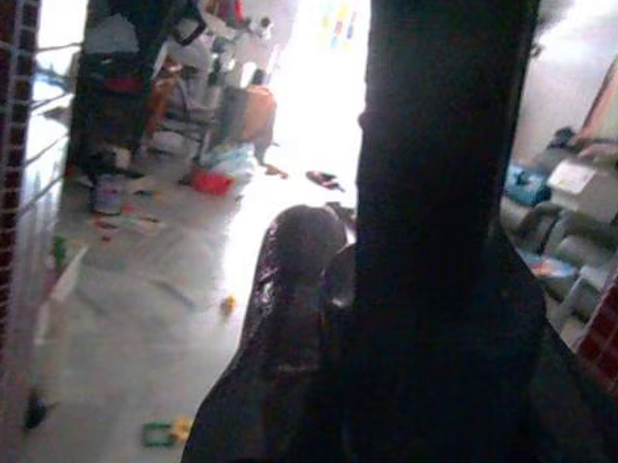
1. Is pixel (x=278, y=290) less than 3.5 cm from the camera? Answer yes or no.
no
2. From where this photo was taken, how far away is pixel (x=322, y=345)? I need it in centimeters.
6.3 cm
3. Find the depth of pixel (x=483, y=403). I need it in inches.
2.2 in
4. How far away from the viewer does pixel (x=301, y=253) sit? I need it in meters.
0.086 m
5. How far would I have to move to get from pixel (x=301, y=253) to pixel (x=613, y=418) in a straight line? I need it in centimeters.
4.9 cm
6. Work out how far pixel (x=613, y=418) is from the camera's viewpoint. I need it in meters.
0.057 m
